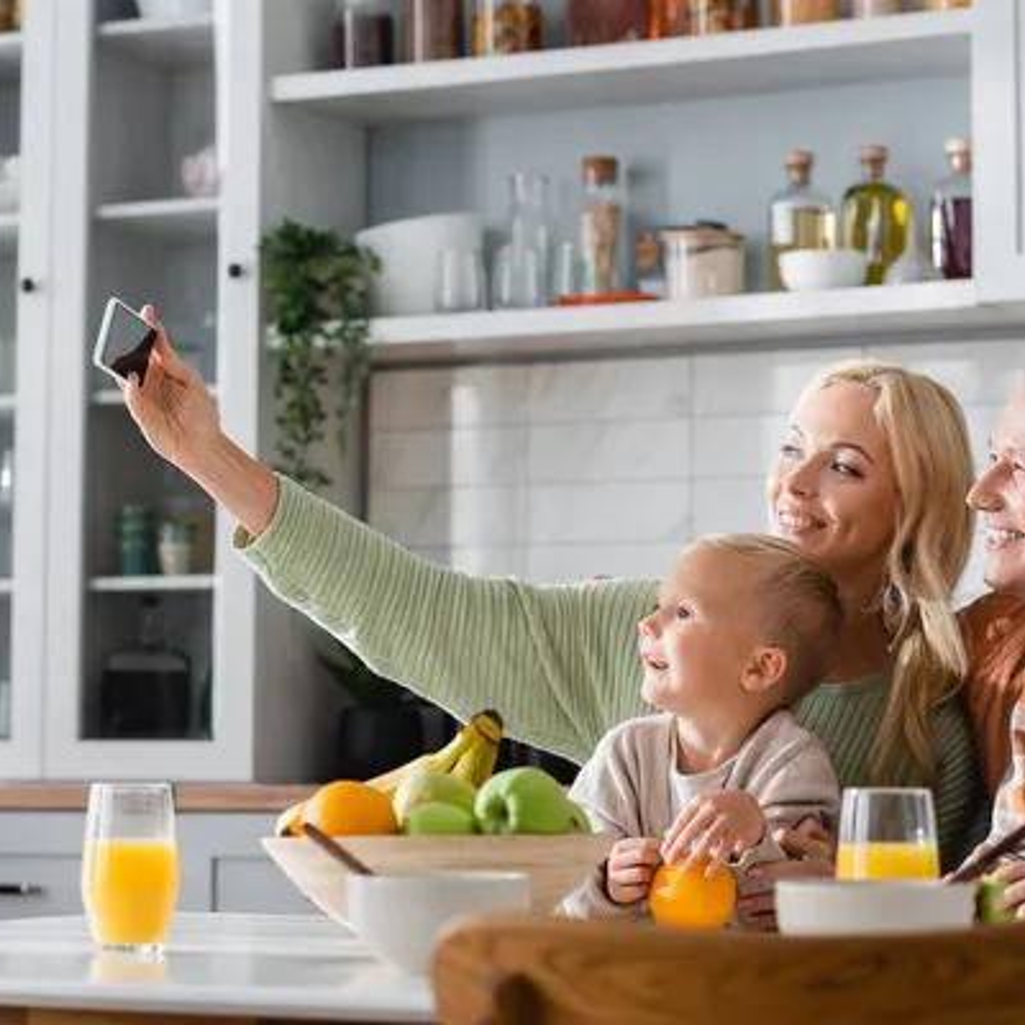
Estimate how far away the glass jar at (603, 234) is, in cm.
436.7
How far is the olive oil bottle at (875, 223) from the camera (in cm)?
420.7
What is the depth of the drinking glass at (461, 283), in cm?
441.0
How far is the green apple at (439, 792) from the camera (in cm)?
184.3
